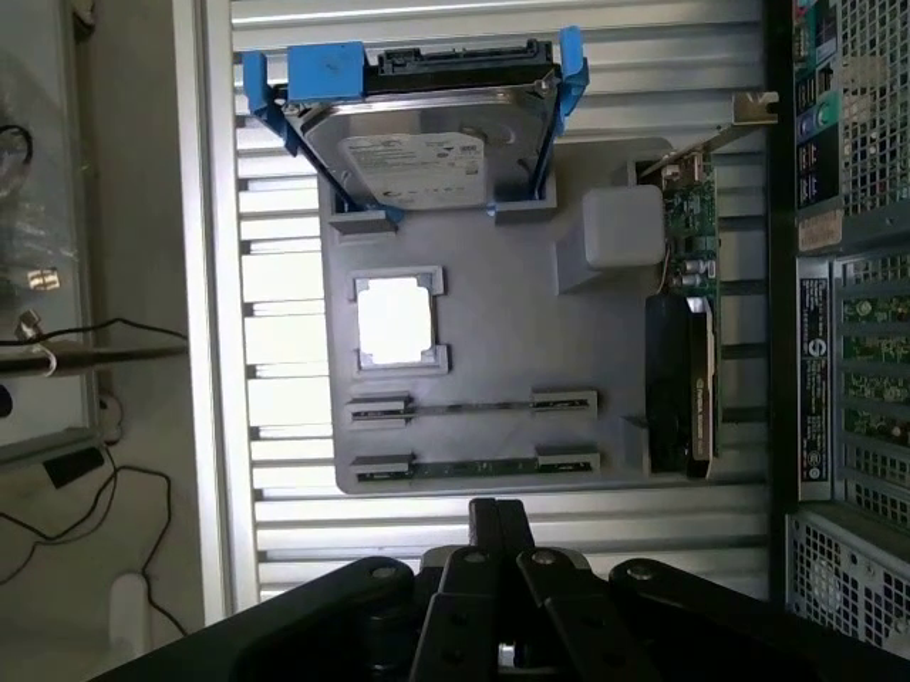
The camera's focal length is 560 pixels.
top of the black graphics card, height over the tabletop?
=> 81 millimetres
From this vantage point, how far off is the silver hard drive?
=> 238 millimetres
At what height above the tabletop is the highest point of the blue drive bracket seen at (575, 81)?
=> 167 millimetres
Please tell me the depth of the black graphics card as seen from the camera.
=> 274 millimetres
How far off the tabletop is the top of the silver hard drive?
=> 151 millimetres
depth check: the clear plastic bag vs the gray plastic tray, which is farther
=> The clear plastic bag
